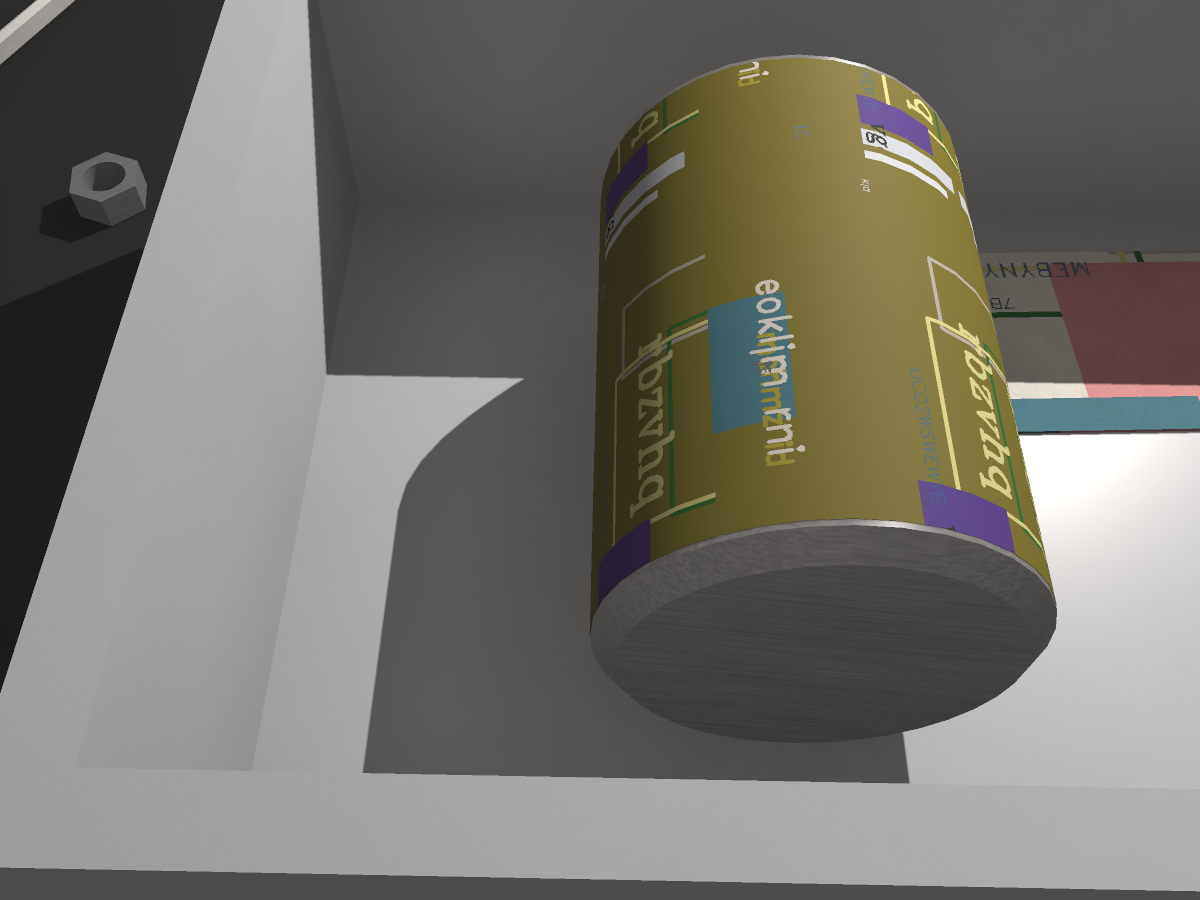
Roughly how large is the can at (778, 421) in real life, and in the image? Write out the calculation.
True size ≈ 12.5 cm
Opposite edges: (701, 75), (849, 739)
Size in the image = √((849 - 701)² + (739 - 75)²) = 680 px
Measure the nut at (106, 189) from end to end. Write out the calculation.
True size ≈ 1.8 cm
Opposite edges: (75, 204), (141, 173)
Size in the image = √((141 - 75)² + (204 - 173)²) = 73 px
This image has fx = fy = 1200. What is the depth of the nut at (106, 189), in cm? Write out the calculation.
Depth = focal length · true size / size in the image = 1200 · 1.8 / 73 = 29.6 cm
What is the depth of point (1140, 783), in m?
0.220
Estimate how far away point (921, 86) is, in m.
0.275
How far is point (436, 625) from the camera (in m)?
0.237
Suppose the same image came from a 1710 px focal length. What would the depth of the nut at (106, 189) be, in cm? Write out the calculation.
Depth = focal length · true size / size in the image = 1710 · 1.8 / 73 = 42.2 cm
